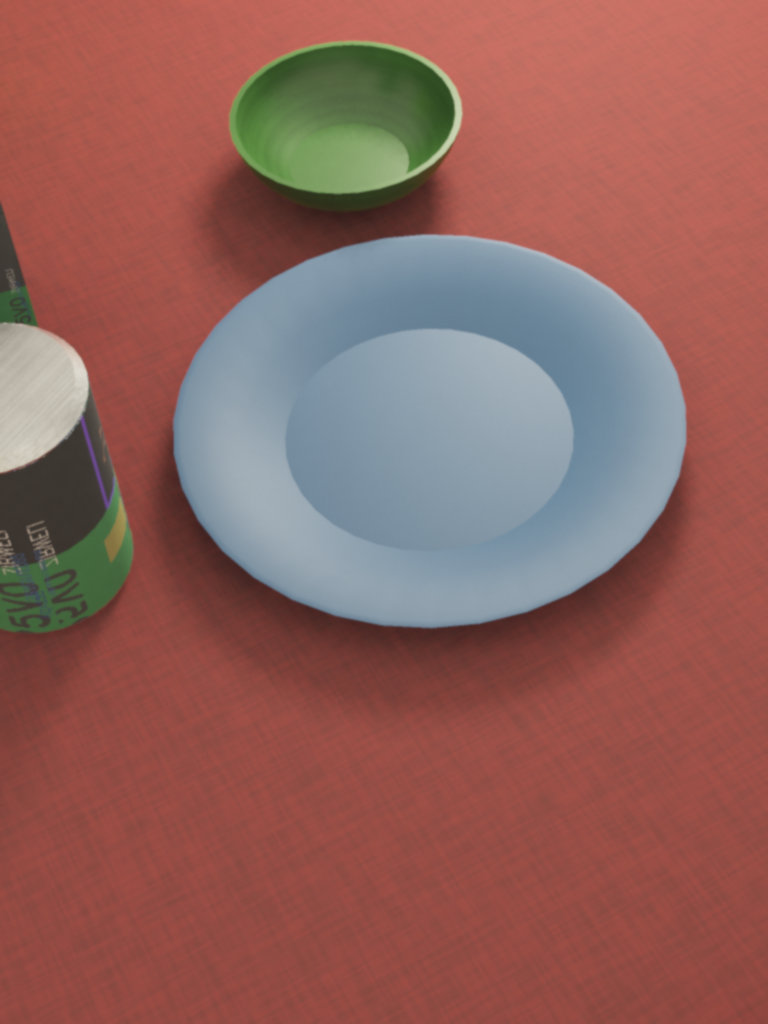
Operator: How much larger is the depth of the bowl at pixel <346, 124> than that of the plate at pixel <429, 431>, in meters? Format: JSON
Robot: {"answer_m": 0.125}
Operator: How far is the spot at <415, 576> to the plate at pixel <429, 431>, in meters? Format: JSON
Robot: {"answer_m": 0.081}
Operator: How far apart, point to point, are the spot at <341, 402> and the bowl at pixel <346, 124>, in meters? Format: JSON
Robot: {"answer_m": 0.187}
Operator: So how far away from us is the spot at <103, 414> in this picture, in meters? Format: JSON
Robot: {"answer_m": 0.741}
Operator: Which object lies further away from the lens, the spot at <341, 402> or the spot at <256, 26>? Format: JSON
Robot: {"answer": "spot at <256, 26>"}
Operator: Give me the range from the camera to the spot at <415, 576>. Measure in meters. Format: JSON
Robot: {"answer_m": 0.668}
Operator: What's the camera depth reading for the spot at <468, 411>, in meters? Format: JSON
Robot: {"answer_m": 0.727}
